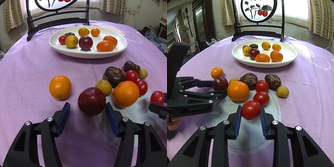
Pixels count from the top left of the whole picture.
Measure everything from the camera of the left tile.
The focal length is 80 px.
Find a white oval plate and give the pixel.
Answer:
[121, 49]

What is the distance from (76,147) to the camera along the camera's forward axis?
3.35 inches

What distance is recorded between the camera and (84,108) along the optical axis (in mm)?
98

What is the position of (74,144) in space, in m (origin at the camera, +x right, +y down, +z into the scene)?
(-0.015, 0.087, 0.088)

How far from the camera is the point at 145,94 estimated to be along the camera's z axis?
134 mm

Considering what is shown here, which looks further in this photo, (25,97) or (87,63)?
(87,63)

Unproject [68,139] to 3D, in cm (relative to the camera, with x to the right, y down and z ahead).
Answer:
(-2.4, 8.1, 9.2)

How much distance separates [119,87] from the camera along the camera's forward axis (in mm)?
105

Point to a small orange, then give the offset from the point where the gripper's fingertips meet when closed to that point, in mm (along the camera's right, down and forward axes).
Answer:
[60,87], offset (-40, -31, -20)

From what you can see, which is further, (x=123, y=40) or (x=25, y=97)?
(x=123, y=40)

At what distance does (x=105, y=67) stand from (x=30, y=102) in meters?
0.174

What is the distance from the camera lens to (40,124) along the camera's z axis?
7.0 cm

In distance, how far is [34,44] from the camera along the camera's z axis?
24.7 cm

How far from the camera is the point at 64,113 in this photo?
0.295ft

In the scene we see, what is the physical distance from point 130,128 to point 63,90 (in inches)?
3.82

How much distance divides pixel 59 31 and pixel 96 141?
0.347 meters

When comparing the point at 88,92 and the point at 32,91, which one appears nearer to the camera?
the point at 88,92

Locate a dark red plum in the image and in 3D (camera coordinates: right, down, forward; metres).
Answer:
(91, 101), at (0.010, 0.022, 0.095)

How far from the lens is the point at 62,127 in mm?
79

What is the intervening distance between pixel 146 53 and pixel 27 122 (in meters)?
0.404
